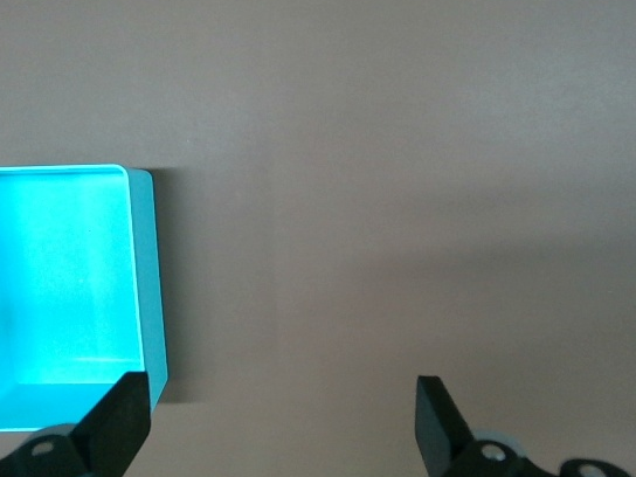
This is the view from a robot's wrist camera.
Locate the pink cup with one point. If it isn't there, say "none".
none
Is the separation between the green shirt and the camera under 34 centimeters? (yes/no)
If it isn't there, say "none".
none
What distance is the point at 274,168 from the camera at? (in centimeters)
59.2
What is the Euclidean distance between the point at 444,370 and the point at 444,247? (in centimeters)
17.6
Locate the bin and estimate the distance from the camera (centimeters). If it isn't there, say "none".
150,283, 57.8 centimeters
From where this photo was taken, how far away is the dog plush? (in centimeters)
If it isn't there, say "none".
none
